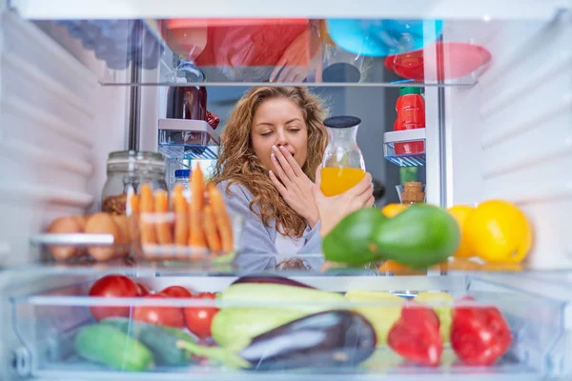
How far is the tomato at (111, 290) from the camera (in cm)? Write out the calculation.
Endpoints: (88, 295), (140, 295)
True span ≈ 9.4 cm
Span in pixels = 140 − 88 = 52 px
Focal length ≈ 500 px
Distance from the camera = focal length × true span / span in pixels = 500 × 9.4 / 52 = 90.4 cm
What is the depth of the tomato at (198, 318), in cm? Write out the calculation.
Endpoints: (201, 292), (201, 338)
True span ≈ 8.0 cm
Span in pixels = 338 − 292 = 46 px
Distance from the camera = focal length × true span / span in pixels = 500 × 8.0 / 46 = 87.0 cm
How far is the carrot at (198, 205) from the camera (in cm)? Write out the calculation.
Endpoints: (197, 163), (197, 248)
True span ≈ 13.7 cm
Span in pixels = 248 − 163 = 85 px
Distance from the camera = focal length × true span / span in pixels = 500 × 13.7 / 85 = 80.6 cm
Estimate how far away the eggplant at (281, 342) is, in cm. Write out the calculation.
Endpoints: (179, 347), (376, 336)
True span ≈ 29.9 cm
Span in pixels = √((376 − 179)² + (347 − 336)²) = 197 px
Distance from the camera = focal length × true span / span in pixels = 500 × 29.9 / 197 = 75.9 cm
